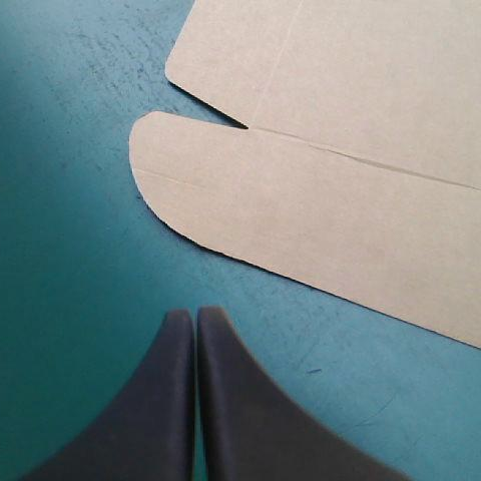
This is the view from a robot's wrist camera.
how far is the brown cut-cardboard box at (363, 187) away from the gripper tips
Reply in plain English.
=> 25.9 cm.
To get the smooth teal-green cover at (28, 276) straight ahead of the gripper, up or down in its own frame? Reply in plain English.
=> To aim directly at the smooth teal-green cover at (28, 276), the end effector must shift, in its own frame, down.
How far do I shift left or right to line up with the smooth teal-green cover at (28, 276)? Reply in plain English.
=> Maybe 12.4 cm left.
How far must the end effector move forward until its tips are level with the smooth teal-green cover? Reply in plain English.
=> 24.7 cm or so.
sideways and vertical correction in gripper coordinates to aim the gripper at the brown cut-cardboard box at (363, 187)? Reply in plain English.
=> The gripper should go 12.1 cm right and 3.2 cm down.
